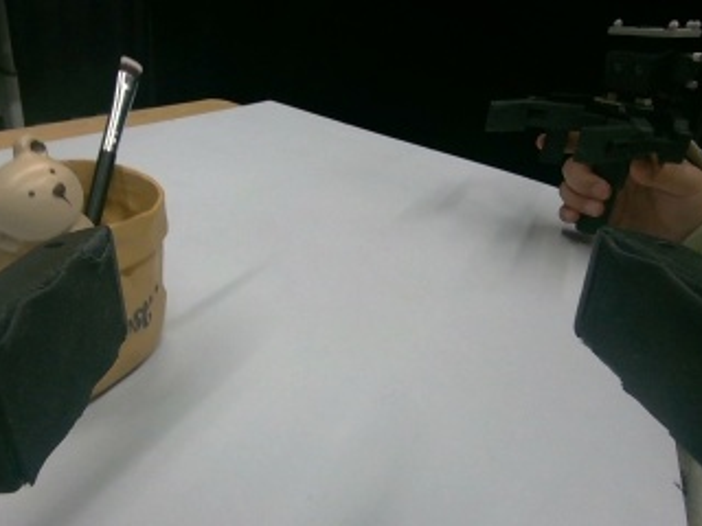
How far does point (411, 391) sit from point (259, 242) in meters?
0.155

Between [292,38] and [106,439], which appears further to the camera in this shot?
[292,38]

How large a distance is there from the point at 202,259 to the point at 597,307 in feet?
0.829

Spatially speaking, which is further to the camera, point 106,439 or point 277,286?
point 277,286

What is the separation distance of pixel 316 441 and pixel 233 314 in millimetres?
90

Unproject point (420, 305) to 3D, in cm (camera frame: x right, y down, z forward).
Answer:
(4.3, 2.7, 30.4)

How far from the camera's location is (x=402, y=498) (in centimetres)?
18.3

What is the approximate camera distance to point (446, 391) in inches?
9.49

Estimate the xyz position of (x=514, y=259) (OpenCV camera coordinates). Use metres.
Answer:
(0.130, -0.003, 0.392)

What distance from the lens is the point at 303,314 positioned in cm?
27.0

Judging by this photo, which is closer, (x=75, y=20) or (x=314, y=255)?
(x=314, y=255)

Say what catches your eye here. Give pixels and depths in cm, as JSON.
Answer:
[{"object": "black brush", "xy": [110, 139], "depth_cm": 20.2}]

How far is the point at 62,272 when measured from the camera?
6.8 cm

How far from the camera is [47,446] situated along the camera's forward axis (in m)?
0.062

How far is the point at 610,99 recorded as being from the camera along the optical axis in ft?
1.309

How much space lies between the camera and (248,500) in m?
0.168

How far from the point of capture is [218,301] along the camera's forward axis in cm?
26.4

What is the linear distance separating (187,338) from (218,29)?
1.289 m
